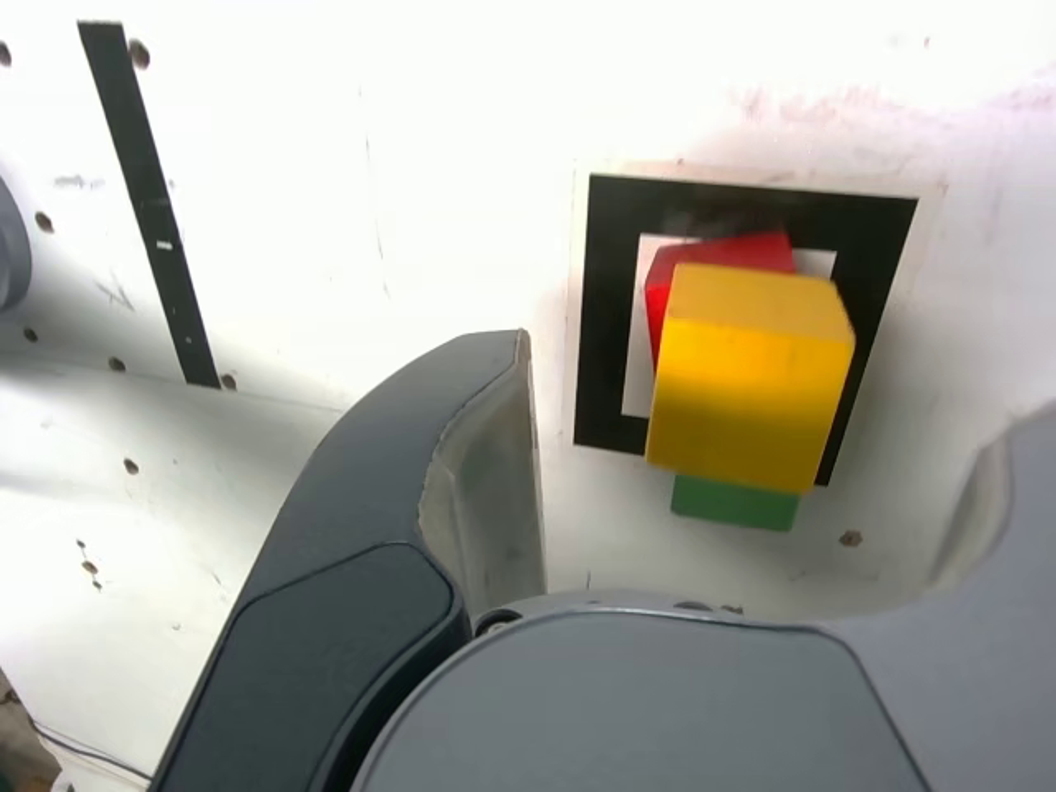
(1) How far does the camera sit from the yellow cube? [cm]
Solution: 14.2 cm
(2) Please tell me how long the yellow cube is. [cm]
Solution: 5.5 cm
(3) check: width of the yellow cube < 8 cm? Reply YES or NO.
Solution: YES
